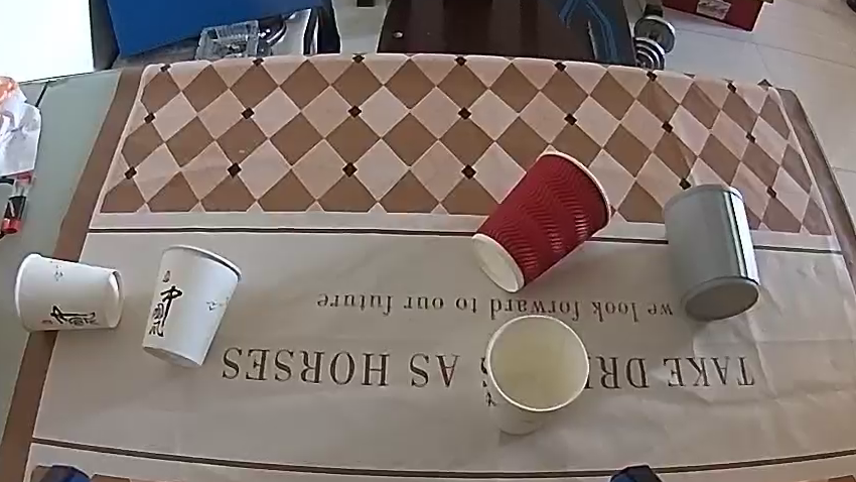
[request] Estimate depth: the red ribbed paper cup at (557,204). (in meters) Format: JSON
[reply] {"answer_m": 0.518}
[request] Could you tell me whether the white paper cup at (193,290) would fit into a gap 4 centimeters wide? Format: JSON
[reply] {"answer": false}
